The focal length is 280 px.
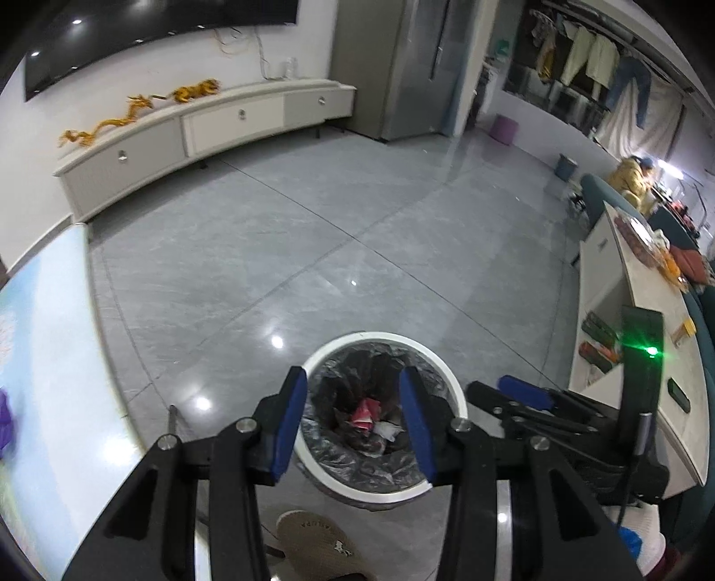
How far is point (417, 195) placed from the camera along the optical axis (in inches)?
48.72

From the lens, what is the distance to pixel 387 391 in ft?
1.396

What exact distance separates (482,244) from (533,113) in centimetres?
301.3

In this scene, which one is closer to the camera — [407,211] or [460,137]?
[407,211]

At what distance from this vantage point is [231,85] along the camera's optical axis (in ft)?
3.588

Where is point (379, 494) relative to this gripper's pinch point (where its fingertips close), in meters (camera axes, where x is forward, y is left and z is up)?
(0.136, -0.031, -0.195)

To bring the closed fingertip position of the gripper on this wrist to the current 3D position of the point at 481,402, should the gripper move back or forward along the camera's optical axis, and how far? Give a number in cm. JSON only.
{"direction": "forward", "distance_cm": 4.7}

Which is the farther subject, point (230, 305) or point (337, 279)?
point (337, 279)

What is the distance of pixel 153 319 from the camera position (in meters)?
0.644

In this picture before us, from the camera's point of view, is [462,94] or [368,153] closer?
[368,153]

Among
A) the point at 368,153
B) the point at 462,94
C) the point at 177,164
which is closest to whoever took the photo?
the point at 177,164

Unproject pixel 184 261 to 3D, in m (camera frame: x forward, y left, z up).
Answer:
(0.791, 0.567, 0.134)

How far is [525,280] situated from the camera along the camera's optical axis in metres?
0.973

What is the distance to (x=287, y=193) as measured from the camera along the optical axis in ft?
3.610

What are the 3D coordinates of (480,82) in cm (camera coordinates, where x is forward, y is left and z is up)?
(211.1, -143.8, 248.4)

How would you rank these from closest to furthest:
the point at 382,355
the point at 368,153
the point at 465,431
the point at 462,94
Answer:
1. the point at 465,431
2. the point at 382,355
3. the point at 368,153
4. the point at 462,94

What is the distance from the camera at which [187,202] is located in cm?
99.7

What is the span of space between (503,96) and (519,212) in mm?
2511

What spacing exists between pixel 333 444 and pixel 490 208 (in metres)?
1.452

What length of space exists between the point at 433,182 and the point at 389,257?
2.498 feet

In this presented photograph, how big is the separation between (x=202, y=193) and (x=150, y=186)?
15.36 inches

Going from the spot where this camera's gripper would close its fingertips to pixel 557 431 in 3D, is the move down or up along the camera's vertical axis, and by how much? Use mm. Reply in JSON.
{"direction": "down", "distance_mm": 44}

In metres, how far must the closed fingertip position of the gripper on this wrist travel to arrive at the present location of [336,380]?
0.271

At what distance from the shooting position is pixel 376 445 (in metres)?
0.425

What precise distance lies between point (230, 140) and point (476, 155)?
193.2 centimetres

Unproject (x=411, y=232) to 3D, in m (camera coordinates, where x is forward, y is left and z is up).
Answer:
(1.035, -0.225, 0.270)

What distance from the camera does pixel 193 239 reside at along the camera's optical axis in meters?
0.860
